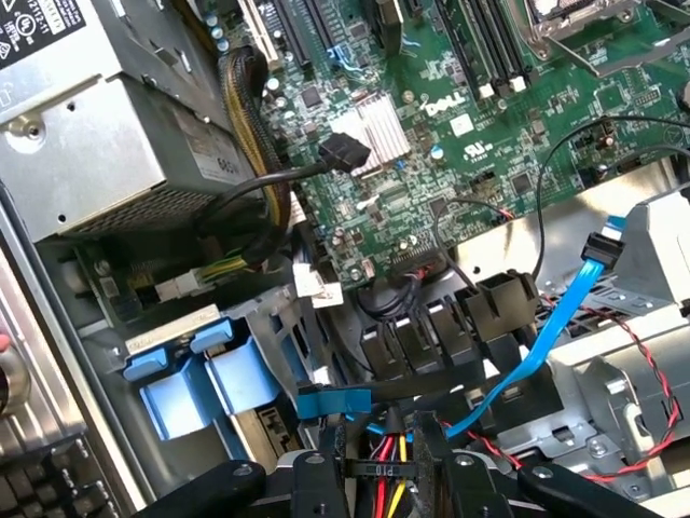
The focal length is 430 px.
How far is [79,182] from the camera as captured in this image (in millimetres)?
166

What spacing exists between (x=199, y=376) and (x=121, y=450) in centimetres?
4.1

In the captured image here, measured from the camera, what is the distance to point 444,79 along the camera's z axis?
292 mm

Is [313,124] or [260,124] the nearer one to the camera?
[260,124]

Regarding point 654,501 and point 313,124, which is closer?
point 654,501

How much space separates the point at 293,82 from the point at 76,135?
17.2 cm

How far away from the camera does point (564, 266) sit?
1.015 ft

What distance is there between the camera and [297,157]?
304 millimetres

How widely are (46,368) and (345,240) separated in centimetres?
28.4

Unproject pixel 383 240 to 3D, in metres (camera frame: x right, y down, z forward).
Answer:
(0.028, -0.017, 0.306)

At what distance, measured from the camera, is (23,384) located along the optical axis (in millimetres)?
355

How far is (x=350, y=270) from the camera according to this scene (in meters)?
0.310

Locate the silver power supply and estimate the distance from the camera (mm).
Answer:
[85,139], 164 mm

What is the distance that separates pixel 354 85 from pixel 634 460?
0.867 feet

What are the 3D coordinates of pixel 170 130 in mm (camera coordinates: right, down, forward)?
(-76, -59, 185)

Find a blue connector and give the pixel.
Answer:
[334, 400]

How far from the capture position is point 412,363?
0.235m

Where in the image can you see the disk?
(198, 366)

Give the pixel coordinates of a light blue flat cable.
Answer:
(540, 345)

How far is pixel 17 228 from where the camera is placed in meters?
0.170

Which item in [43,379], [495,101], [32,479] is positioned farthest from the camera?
[43,379]
